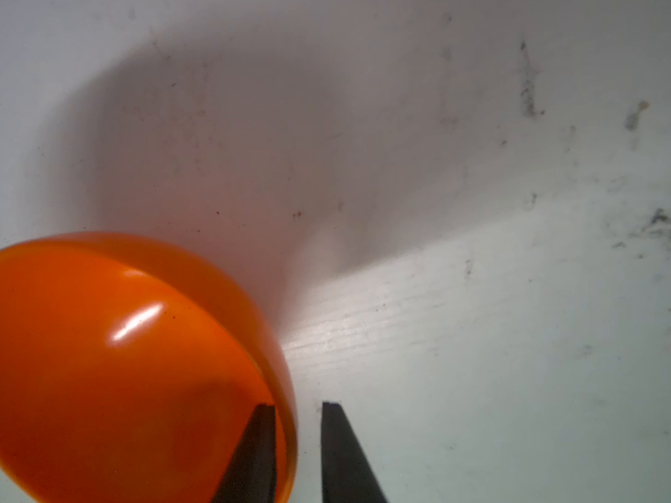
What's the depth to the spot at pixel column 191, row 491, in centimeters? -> 11.6
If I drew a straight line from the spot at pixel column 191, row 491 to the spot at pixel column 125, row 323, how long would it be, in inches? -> 2.7
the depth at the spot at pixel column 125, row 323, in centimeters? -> 11.9
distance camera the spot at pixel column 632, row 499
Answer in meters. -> 0.160
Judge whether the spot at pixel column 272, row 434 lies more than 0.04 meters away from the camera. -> yes
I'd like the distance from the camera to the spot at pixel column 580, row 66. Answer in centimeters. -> 10.2
